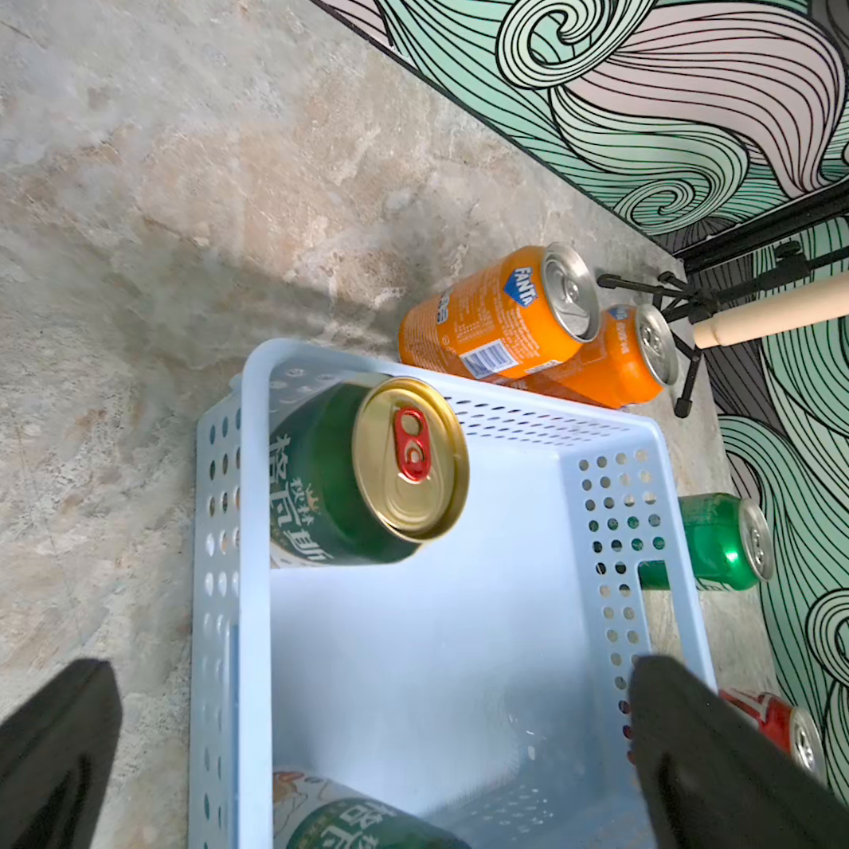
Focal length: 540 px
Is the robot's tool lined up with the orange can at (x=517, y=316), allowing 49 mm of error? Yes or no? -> no
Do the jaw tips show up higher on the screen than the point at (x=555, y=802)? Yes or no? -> Yes.
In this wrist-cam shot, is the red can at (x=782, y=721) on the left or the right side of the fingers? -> To bring the tool in line with the red can at (x=782, y=721), nudge it right.
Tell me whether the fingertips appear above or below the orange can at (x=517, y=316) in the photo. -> The fingertips appear below the orange can at (x=517, y=316) in the photo.
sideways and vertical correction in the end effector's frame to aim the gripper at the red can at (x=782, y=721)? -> The alignment correction needed for the red can at (x=782, y=721) in the end effector's frame is 27.0 cm right and 25.6 cm down.
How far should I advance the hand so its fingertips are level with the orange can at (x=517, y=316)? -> Ignoring sideways offset, the orange can at (x=517, y=316) is ahead of the fingertips along the gripper's axis by 20.6 cm.
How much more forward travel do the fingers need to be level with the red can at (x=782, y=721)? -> Counting only the direction the gripper points, the red can at (x=782, y=721) is ahead of the jaw tips by 15.5 cm.
